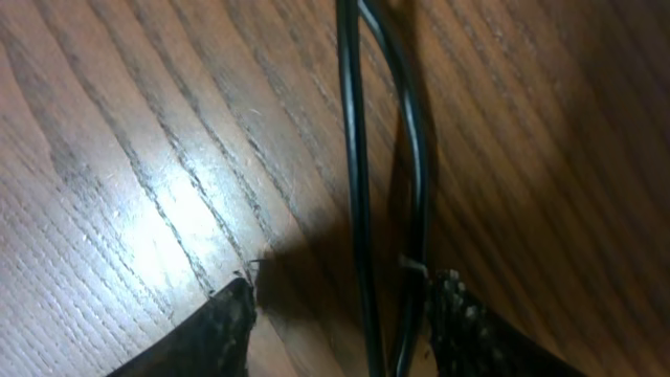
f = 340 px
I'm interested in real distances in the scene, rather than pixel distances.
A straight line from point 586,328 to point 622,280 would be 1.7 cm long.
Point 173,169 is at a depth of 9.9 cm.
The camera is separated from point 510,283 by 9.6 cm.
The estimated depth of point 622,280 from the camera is 9.3 cm.
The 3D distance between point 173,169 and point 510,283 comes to 10.3 cm.
